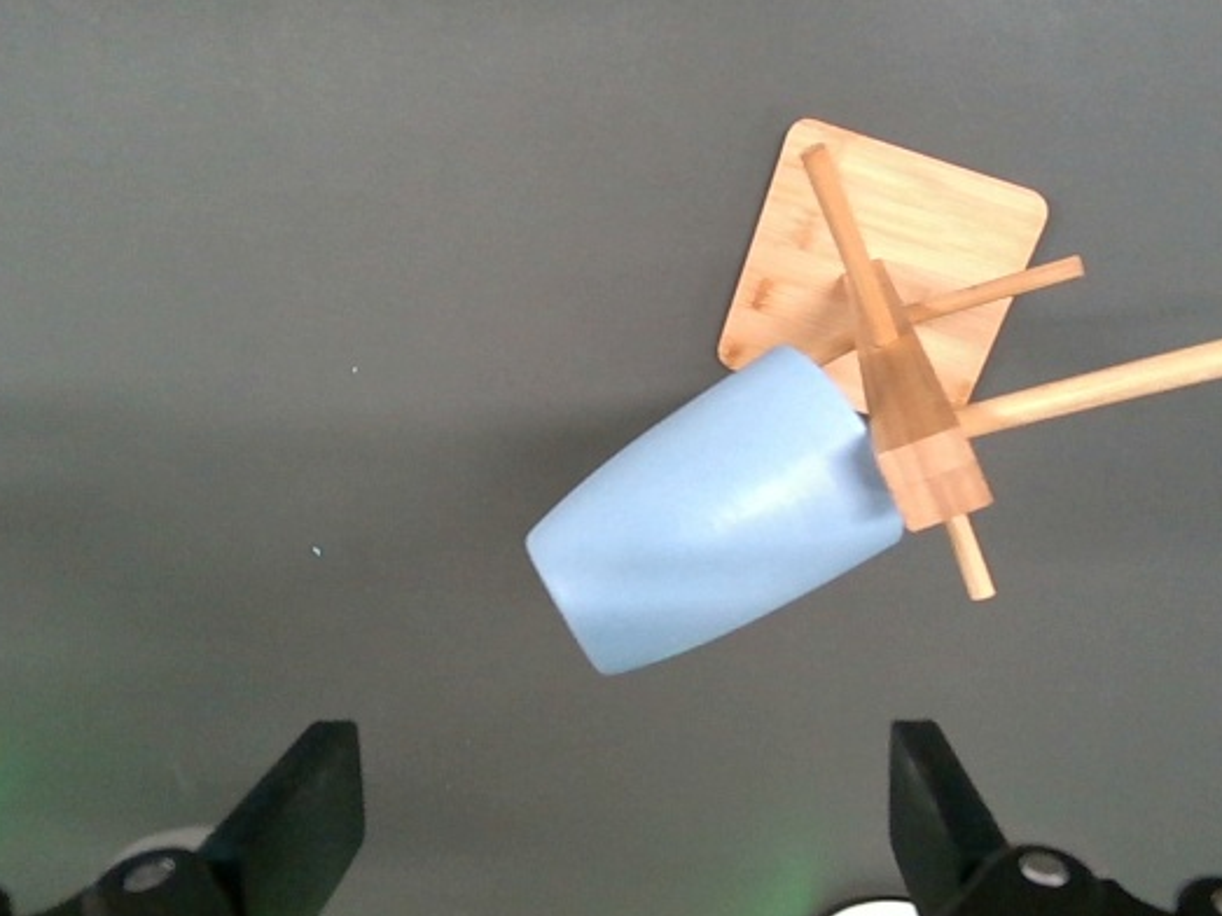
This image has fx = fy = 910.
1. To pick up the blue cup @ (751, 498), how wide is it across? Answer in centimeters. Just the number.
6.8
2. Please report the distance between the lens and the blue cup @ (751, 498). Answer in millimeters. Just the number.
265
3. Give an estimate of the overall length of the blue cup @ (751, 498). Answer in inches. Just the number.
4.1
